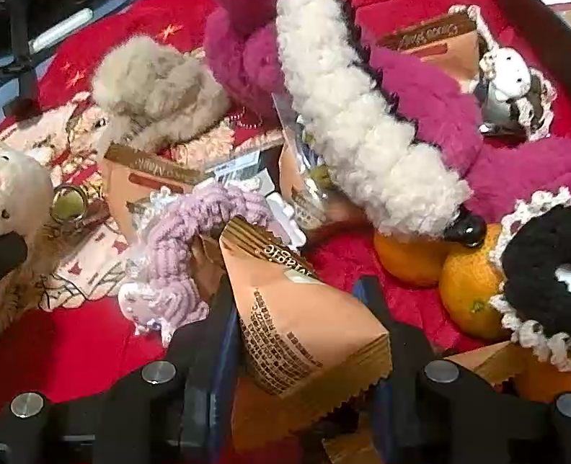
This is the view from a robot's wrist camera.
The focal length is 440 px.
Q: Please identify which of the surface at 512,19 and the orange triangular snack packet at pixel 301,320 is nearest the camera.
A: the orange triangular snack packet at pixel 301,320
Q: I need to know if the white fluffy hair clip at pixel 358,119 is closer than 2.2 inches to the camera.
A: no
Q: Of the surface at 263,364 and the purple scrunchie at pixel 192,241, which is a longer way from the camera?
A: the purple scrunchie at pixel 192,241
Q: Tell which is farther away: the surface at 164,434 or the surface at 1,14.
A: the surface at 1,14
Q: Determine the distance from the magenta plush at pixel 243,25 to the surface at 512,19.
A: 7.3 inches
Q: Looking at this photo, what's the depth of the magenta plush at pixel 243,25?
A: 7.6 inches
Q: Tell me the distance from the viewpoint to the surface at 570,227.
A: 4.3 inches
Q: Please estimate how far the orange triangular snack packet at pixel 301,320 lies from the purple scrunchie at pixel 192,241.
A: 2.7 inches
